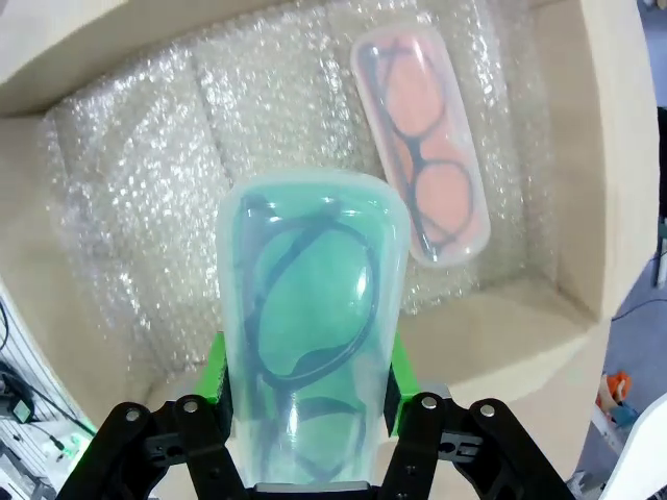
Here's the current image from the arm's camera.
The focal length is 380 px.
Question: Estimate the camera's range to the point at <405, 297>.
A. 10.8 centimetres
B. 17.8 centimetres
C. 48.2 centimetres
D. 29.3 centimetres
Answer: D.

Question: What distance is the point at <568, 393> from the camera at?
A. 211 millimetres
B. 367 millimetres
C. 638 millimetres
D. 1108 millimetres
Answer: B.

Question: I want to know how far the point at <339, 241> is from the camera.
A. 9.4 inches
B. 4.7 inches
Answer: B.

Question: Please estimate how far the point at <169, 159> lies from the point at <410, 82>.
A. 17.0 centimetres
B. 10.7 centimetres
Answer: A.

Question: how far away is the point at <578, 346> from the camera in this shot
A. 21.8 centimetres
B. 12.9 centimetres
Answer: A.

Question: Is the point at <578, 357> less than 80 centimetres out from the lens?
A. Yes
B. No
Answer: A.

